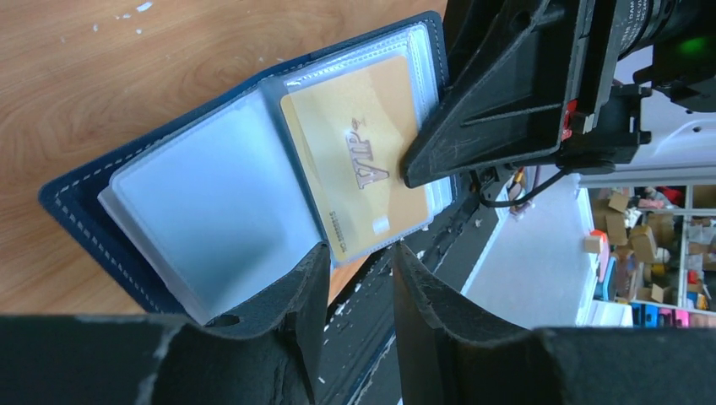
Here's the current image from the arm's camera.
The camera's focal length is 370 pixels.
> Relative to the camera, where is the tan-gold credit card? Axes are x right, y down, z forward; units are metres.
-0.005, -0.036, 0.152
